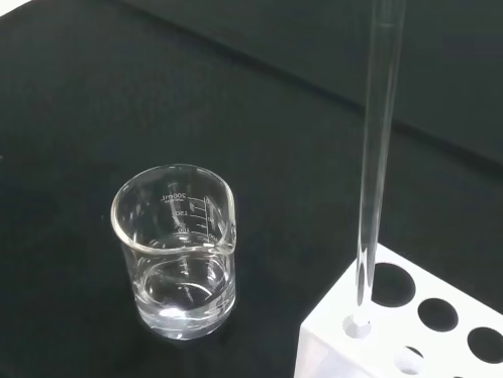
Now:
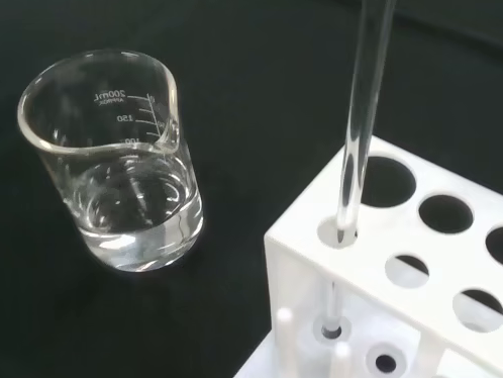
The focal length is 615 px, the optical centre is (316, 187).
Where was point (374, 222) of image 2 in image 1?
[382, 318]
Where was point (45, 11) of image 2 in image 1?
[99, 100]
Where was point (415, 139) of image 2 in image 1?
[410, 235]
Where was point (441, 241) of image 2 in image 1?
[434, 336]
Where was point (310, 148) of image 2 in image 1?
[323, 237]
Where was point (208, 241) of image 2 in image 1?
[239, 315]
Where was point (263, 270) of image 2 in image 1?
[283, 343]
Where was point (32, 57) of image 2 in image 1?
[89, 142]
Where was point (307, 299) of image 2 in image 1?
[324, 373]
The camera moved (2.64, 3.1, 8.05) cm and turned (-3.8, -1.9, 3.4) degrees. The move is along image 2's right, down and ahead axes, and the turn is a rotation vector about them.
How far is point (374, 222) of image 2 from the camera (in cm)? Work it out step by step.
Same point in image 1: (382, 318)
Lens distortion: small
With the camera's turn undone = (382, 318) rotated by (3.8, 1.9, -3.4) degrees = (408, 272)
Disparity in y = 272 - 222 = 50 px
Pixels from centre = 272 - 187 = 85 px
Depth = (focal length * move down - pixels from centre * move ahead) / disparity = (615 * 3.1 - 85 * 8.05) / 50 = (1906.5 - 684.25) / 50 = 1222.25 / 50 = 24.4 cm
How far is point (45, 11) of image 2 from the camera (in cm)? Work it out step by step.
Same point in image 1: (99, 100)
Lens distortion: small
With the camera's turn undone = (99, 100) rotated by (3.8, 1.9, -3.4) degrees = (113, 72)
Disparity in x = 113 - 45 = 68 px
Pixels from centre = 113 - 316 = -203 px
Depth = (focal length * move right - pixels from centre * move ahead) / disparity = (615 * 2.64 - (-203) * 8.05) / 68 = (1623.6 - (-1634.15)) / 68 = 3257.75 / 68 = 47.9 cm
